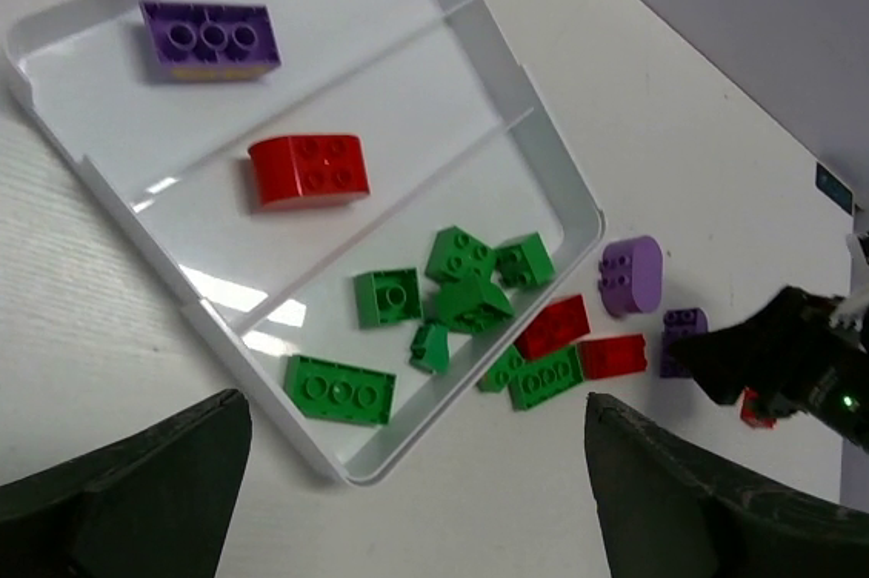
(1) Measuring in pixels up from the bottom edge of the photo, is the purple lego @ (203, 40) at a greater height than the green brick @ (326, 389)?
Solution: yes
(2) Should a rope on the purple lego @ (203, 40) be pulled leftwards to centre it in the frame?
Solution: no
